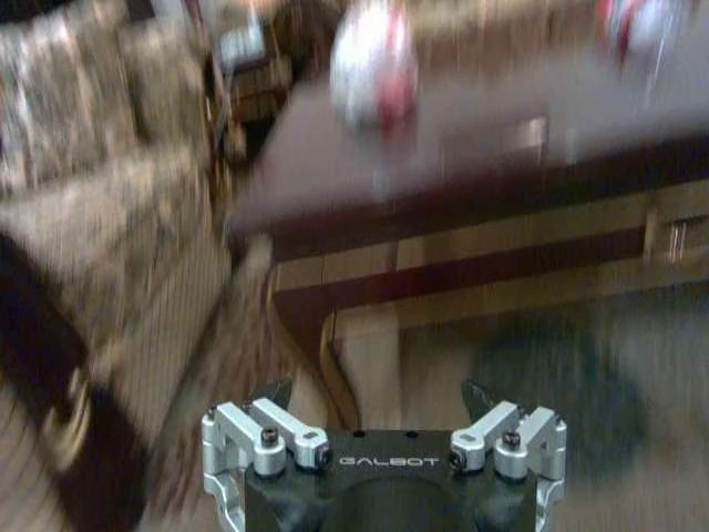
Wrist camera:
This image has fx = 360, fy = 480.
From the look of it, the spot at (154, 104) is 1.096 m from the camera.
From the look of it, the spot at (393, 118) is 0.626 m from the camera.
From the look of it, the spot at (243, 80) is 1.657 m from the camera.
